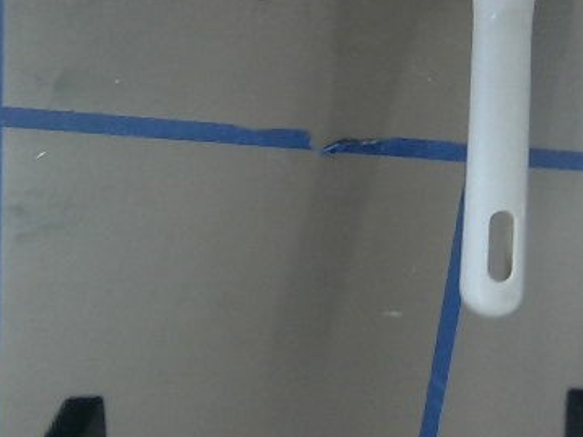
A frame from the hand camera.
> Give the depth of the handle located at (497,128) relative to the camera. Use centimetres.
About 30.8 centimetres.
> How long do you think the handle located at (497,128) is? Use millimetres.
About 123 millimetres.
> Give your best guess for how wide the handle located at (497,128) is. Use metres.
About 0.024 metres.
